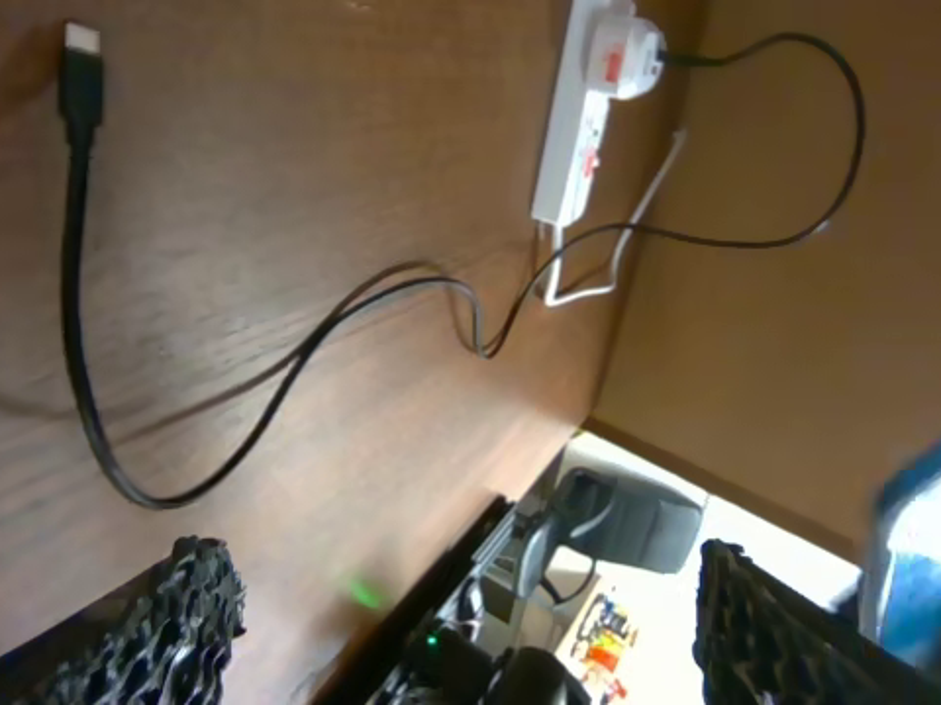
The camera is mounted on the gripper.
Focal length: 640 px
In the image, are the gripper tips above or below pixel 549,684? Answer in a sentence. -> The gripper tips appear above pixel 549,684 in the image.
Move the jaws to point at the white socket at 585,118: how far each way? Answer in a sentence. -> Move the gripper 3.1 inches right and 0.9 inches up.
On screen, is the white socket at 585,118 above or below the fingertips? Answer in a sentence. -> The white socket at 585,118 appears above the fingertips in the image.
